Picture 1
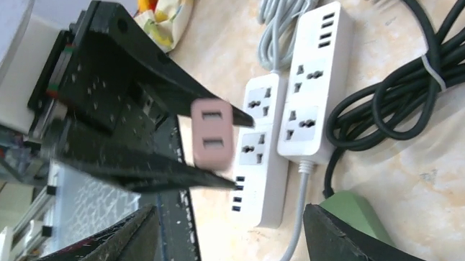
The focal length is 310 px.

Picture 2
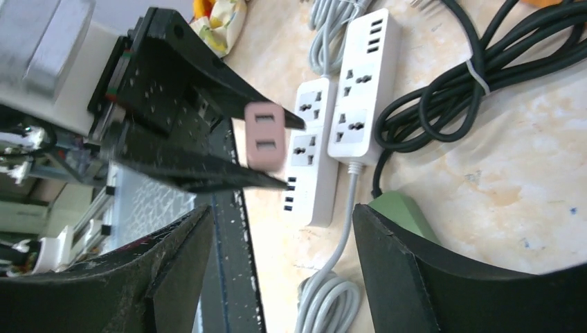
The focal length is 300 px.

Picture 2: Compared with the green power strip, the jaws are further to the left in the image.
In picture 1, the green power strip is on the right.
